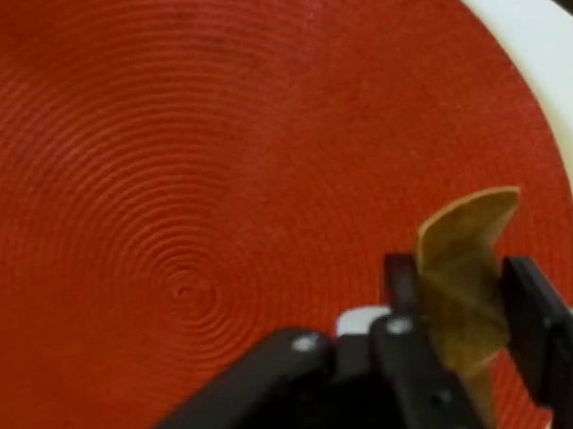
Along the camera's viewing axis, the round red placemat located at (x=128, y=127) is 12.5 inches out.
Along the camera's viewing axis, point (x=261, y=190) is 12.4 inches out.
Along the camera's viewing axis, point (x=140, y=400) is 13.5 inches out.
